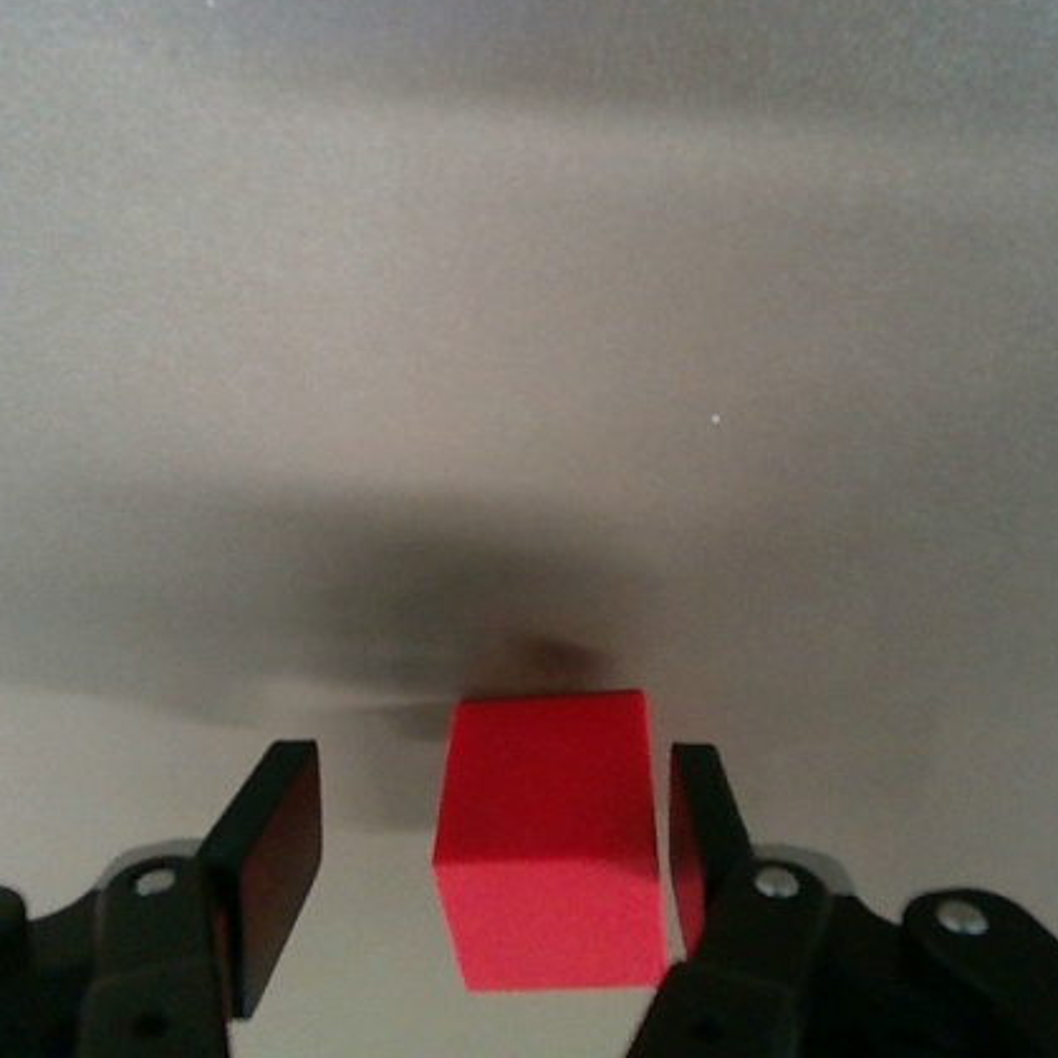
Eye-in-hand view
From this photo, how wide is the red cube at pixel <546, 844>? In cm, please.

Around 3.3 cm, I'd say.

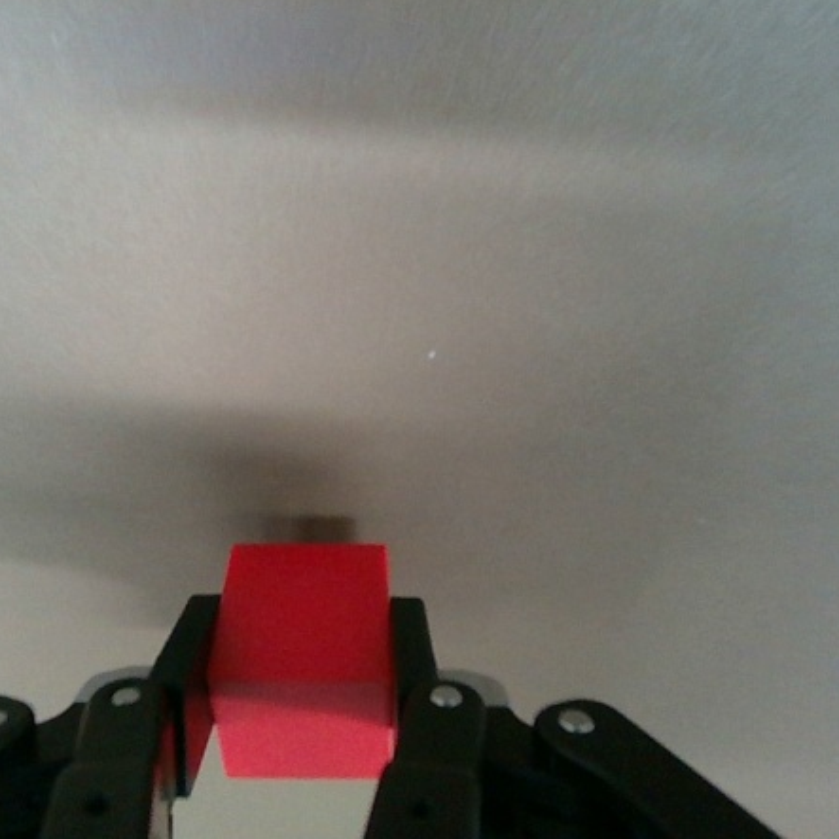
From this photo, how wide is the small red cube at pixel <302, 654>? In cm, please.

Around 3.3 cm, I'd say.

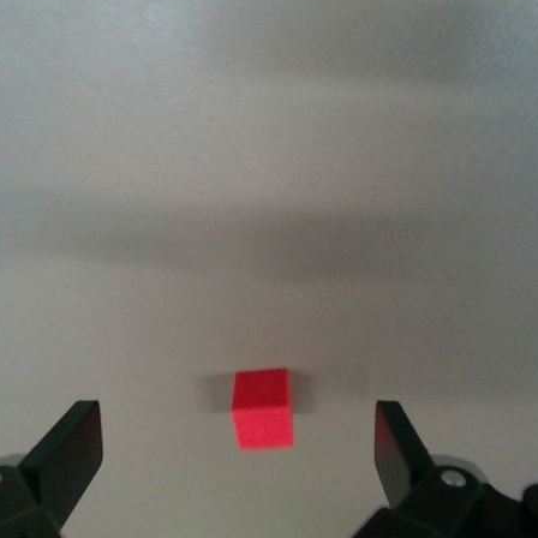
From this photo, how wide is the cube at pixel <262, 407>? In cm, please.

Around 3.5 cm, I'd say.

